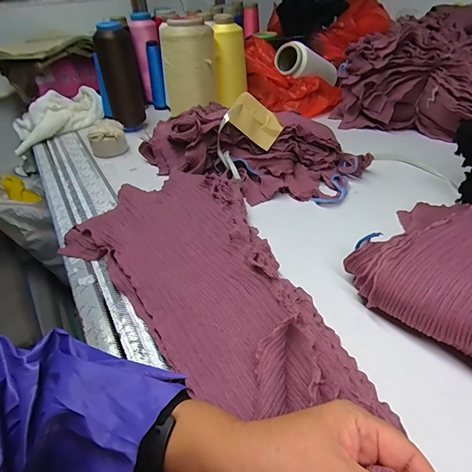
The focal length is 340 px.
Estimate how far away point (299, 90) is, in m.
0.808
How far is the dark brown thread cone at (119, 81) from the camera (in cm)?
77.4
